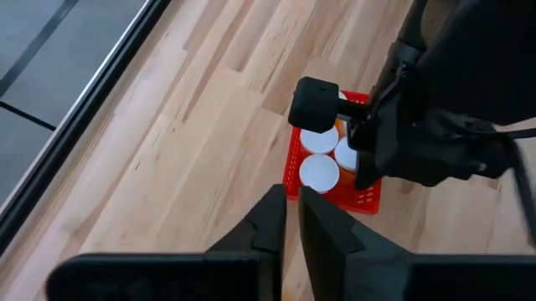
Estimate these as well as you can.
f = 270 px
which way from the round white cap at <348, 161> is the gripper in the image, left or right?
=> left
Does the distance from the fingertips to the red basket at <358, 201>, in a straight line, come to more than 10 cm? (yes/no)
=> yes
